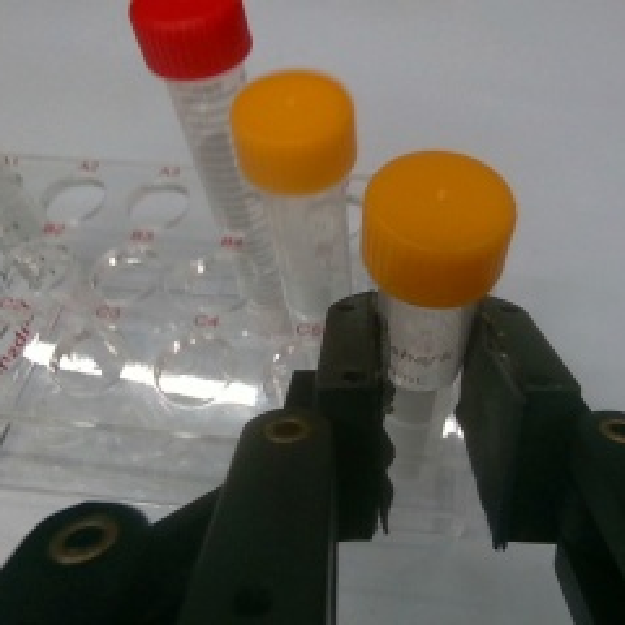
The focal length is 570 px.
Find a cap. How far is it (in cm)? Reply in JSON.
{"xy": [438, 199], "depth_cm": 6.1}
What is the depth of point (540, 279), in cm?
22.2
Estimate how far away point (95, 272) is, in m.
0.14
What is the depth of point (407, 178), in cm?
6.3
